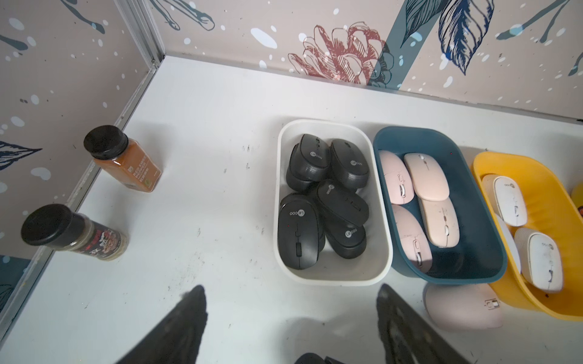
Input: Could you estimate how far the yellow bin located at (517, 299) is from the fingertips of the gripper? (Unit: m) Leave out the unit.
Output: 0.392
